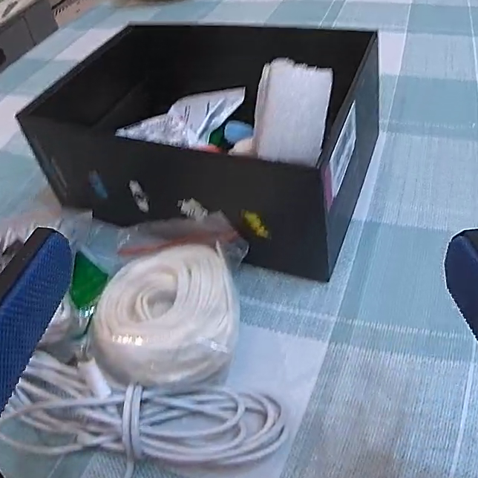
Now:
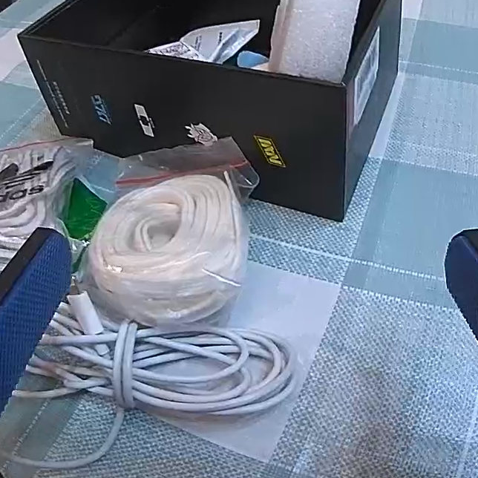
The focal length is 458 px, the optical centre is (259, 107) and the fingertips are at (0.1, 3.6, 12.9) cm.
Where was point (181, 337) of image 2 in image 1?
[183, 395]
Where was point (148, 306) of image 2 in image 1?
[151, 371]
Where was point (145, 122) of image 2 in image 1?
[140, 198]
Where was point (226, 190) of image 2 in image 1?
[218, 261]
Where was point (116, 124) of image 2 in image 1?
[112, 197]
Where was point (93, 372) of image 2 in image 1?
[103, 430]
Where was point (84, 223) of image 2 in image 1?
[88, 293]
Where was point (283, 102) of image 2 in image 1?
[264, 183]
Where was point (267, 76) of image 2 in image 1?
[249, 160]
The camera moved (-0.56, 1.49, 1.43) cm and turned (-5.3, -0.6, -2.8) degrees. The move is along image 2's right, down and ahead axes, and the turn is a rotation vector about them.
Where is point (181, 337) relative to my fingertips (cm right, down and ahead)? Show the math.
Same point in image 1: (183, 395)
Lens distortion: too large to triangulate
Estimated depth ≈ 15.0 cm
Right of the camera ≈ -2.8 cm
Down from the camera ≈ 8.4 cm
From the fingertips = (right, down, depth) − fingertips = (-2.8, 8.4, 15.0) − (0.1, 3.6, 12.9) = (-2.9, 4.8, 2.1) cm
Is that point where the fingertips would close? no
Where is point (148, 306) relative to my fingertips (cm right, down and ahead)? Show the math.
Same point in image 1: (151, 371)
Lens distortion: too large to triangulate
Estimated depth ≈ 13.9 cm
Right of the camera ≈ -3.7 cm
Down from the camera ≈ 6.6 cm
From the fingertips = (right, down, depth) − fingertips = (-3.7, 6.6, 13.9) − (0.1, 3.6, 12.9) = (-3.8, 3.0, 1.0) cm
Is that point where the fingertips would close? no
